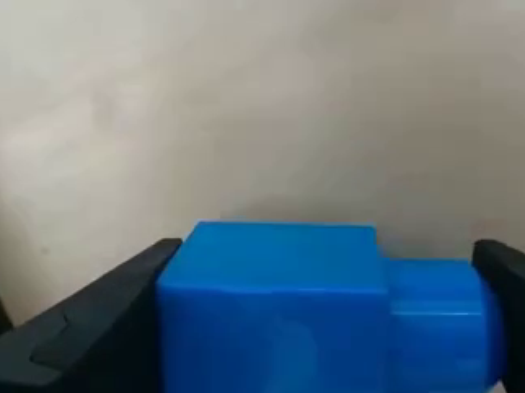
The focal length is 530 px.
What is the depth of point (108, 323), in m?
0.070
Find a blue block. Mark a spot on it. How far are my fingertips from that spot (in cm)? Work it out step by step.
Where the fingertips would meet: at (325, 269), depth ~ 11.0 cm
Blue block: at (317, 330), depth ~ 7.8 cm
Ahead = object depth - fingertip depth = 7.8 - 11.0 = -3.2 cm
Right of the fingertips ~ -0.4 cm
Down from the fingertips ~ 0.3 cm
Straight-line distance = sqrt(ahead**2 + right**2 + down**2) = sqrt((-3.2)**2 + (-0.4)**2 + 0.3**2) = 3.2 cm
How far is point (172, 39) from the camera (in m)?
0.113
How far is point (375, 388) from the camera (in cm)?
7.9
